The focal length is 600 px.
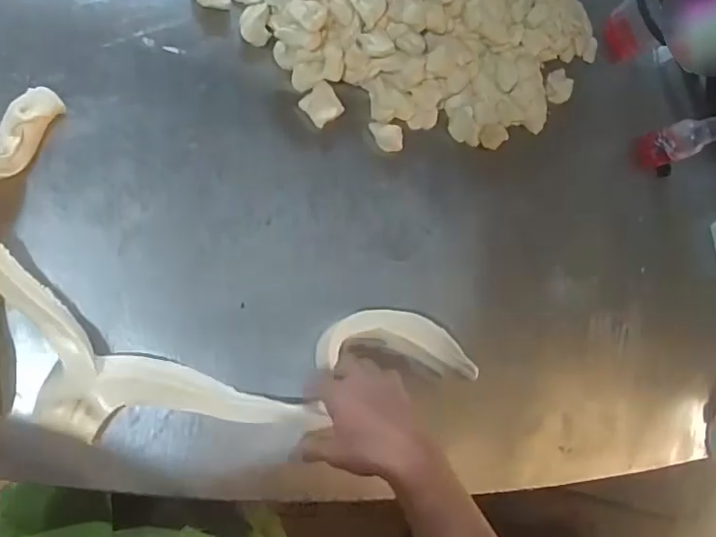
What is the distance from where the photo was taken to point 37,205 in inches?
20.78

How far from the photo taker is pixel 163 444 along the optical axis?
1.876 ft

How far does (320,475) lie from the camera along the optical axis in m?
0.629

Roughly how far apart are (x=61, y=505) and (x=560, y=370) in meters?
0.687

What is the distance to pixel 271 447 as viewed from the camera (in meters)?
0.610

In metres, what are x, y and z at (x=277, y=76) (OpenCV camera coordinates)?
(-0.085, -0.220, 0.662)

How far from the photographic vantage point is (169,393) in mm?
553

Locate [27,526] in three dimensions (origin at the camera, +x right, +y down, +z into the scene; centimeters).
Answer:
(-35.6, 31.1, 56.6)

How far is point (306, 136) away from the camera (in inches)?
26.49

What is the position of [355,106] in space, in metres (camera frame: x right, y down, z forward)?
(0.004, -0.191, 0.702)

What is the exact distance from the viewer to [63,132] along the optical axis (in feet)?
1.793

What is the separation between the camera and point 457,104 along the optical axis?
75.8 cm

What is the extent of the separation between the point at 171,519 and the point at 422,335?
369 millimetres

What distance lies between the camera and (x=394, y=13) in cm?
65.3
